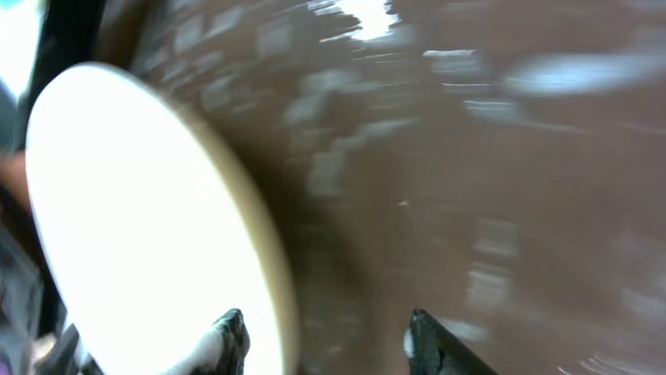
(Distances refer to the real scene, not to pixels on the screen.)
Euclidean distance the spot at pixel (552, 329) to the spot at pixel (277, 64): 14 cm
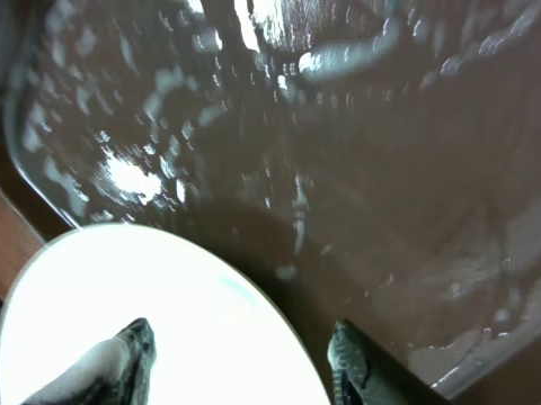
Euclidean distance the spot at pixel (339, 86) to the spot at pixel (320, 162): 3 cm
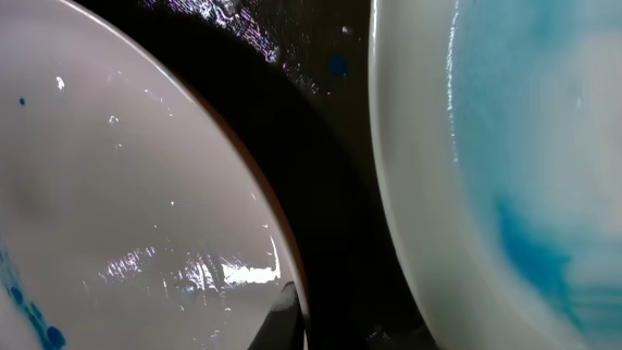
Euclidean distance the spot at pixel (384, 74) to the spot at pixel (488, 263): 4 cm
